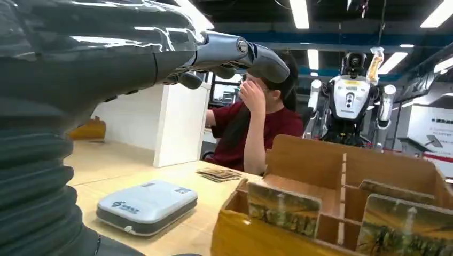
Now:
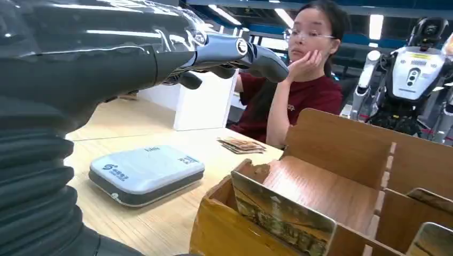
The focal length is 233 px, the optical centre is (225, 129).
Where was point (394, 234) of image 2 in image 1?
[356, 217]
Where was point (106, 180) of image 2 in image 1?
[118, 215]
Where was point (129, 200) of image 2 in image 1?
[143, 230]
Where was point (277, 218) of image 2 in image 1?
[282, 211]
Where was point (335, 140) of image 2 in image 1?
[303, 157]
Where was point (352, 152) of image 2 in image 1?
[317, 164]
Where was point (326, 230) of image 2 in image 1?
[316, 209]
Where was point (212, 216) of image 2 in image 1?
[230, 223]
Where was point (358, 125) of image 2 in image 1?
[318, 143]
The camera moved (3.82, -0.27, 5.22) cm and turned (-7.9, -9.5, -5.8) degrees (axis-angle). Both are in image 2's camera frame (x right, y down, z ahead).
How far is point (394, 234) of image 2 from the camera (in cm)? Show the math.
Same point in image 1: (356, 217)
Lens distortion: small
Without the rotation = (356, 217) rotated by (7.9, 9.5, 5.8) degrees = (395, 205)
Parallax in y = 205 - 234 = -29 px
Pixels from centre = 205 - 129 = 76 px
Depth = (focal length × move down - pixels from centre × move ahead) / parallax = (233 × (-0.27) - 76 × 5.22) / (-29) = (-62.91 - 396.72) / (-29) = -459.63 / (-29) = 15.8 cm
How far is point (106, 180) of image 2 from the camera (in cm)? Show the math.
Same point in image 1: (118, 215)
Lens distortion: small
Without the rotation = (118, 215) rotated by (7.9, 9.5, 5.8) degrees = (159, 168)
Parallax in x = 159 - 106 = 53 px
Pixels from centre = 159 - 225 = -66 px
Depth = (focal length × move right - pixels from centre × move ahead) / parallax = (233 × 3.82 - (-66) × 5.22) / 53 = (890.06 - (-344.52)) / 53 = 1234.58 / 53 = 23.3 cm
